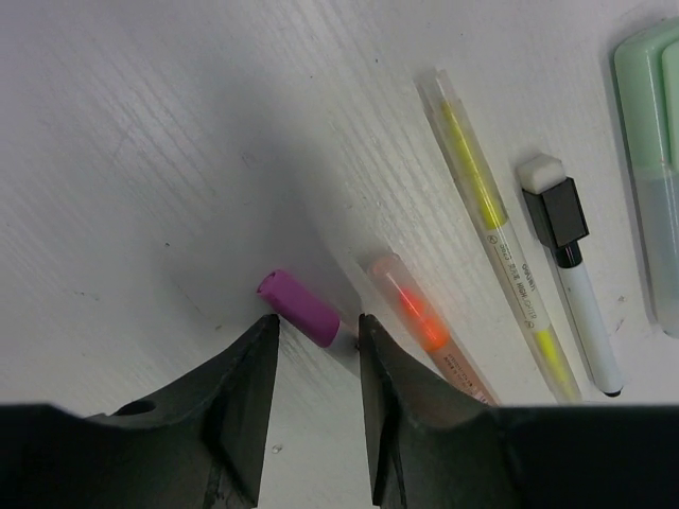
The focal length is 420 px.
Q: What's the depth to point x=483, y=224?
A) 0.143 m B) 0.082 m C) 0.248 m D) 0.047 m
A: A
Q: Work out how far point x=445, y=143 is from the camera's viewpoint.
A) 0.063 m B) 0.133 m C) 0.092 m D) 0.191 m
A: B
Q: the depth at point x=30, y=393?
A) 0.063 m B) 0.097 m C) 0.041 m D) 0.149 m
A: D
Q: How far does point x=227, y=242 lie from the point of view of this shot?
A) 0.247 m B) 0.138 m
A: B
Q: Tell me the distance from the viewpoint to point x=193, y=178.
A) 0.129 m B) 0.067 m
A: A
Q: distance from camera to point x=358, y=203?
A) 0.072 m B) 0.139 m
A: B
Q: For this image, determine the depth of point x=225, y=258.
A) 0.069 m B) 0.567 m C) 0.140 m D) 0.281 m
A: C
